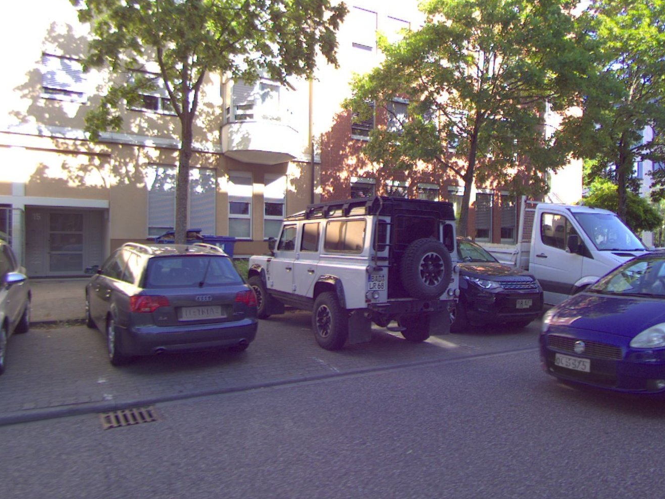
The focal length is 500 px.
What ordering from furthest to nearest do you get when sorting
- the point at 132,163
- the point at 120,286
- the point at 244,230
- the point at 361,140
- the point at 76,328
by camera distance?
1. the point at 361,140
2. the point at 244,230
3. the point at 132,163
4. the point at 76,328
5. the point at 120,286

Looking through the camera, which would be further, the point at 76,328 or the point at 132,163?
the point at 132,163

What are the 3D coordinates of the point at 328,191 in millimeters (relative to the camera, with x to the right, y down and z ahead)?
(-128, -2265, 20066)

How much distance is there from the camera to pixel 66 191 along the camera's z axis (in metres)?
15.7

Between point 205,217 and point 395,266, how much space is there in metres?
12.6

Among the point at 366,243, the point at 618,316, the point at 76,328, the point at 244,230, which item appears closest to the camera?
the point at 618,316

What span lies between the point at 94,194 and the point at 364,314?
12.7 meters

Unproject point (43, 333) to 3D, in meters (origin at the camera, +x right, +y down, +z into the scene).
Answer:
(-4.44, 1.23, 7.79)

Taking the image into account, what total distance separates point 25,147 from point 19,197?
1436mm

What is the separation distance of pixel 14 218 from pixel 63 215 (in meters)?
2.32

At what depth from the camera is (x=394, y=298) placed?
256 inches

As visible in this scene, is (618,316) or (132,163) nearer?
(618,316)

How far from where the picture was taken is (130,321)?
5508 millimetres

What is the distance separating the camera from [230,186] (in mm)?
18210

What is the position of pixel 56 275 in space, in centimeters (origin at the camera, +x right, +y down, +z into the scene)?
(-927, 85, 1700)

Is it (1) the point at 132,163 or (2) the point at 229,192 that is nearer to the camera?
(1) the point at 132,163

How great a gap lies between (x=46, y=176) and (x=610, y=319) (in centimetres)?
1578

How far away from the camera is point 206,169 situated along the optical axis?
58.4 ft

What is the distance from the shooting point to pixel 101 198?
1614 centimetres

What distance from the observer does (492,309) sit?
27.2ft

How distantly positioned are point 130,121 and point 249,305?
41.7ft

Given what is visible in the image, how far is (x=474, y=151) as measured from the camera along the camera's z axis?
2034 centimetres

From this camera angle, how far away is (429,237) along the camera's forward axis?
21.9 ft
